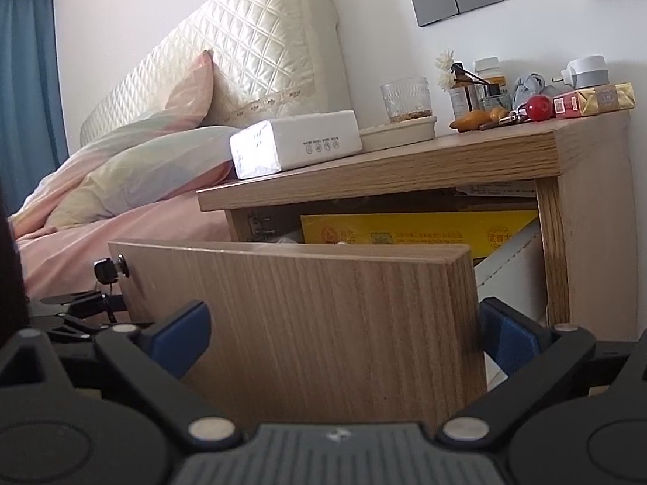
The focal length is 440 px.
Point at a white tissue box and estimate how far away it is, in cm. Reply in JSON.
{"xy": [296, 143], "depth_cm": 47.3}
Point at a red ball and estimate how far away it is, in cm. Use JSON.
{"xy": [538, 108], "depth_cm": 43.1}
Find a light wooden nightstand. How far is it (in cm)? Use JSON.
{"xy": [497, 158], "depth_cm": 23.7}
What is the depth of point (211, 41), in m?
0.980
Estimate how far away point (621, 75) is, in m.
0.528
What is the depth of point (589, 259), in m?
0.280
